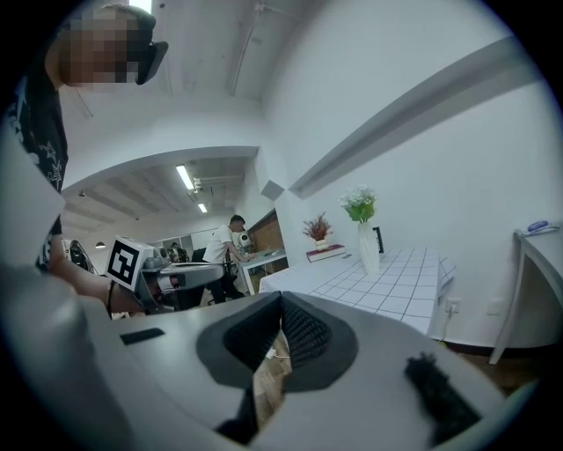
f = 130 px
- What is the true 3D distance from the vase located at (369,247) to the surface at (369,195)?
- 8.7 in.
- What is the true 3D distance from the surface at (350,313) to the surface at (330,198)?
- 46.2 in.
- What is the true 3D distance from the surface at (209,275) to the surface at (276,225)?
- 77.5 in.
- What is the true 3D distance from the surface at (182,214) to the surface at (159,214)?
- 40.0 in.
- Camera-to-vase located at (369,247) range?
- 19.7 in.
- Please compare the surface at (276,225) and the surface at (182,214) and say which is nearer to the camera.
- The surface at (276,225).
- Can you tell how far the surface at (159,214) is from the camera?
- 170.1 in.
